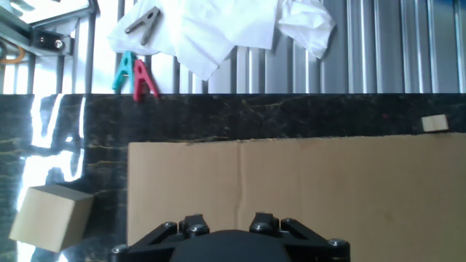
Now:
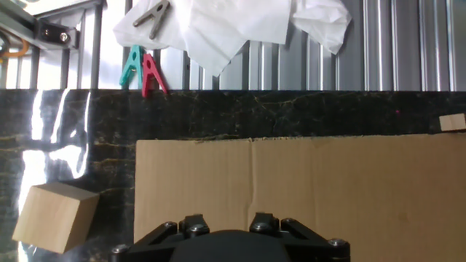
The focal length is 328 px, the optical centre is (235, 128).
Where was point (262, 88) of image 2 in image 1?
[250, 91]
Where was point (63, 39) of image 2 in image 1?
[58, 46]
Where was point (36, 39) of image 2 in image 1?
[31, 46]
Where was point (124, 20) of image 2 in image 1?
[117, 27]
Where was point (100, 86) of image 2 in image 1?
[93, 91]
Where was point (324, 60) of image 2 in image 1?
[309, 64]
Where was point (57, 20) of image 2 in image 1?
[52, 28]
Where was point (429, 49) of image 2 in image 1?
[411, 53]
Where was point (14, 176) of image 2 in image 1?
[12, 178]
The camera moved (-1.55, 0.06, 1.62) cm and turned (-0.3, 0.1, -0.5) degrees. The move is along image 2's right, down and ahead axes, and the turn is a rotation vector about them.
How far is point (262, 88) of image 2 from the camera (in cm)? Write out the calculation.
Same point in image 1: (250, 91)
Lens distortion: small
Corrected for the turn = (250, 91) rotated by (0.3, -0.1, 0.5) degrees = (250, 89)
Parallax in x = 250 - 262 = -12 px
Pixels from centre = 250 - 235 = 15 px
Depth = (focal length * move right - pixels from centre * move ahead) / parallax = (328 * (-1.55) - 15 * 1.62) / (-12) = (-508.4 - 24.3) / (-12) = -532.7 / (-12) = 44.4 cm
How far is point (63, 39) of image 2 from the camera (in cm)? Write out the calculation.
Same point in image 1: (58, 46)
Lens distortion: small
Corrected for the turn = (58, 46) rotated by (0.3, -0.1, 0.5) degrees = (58, 43)
Parallax in x = 58 - 63 = -5 px, too small to triangulate
Estimated depth: about 43.0 cm
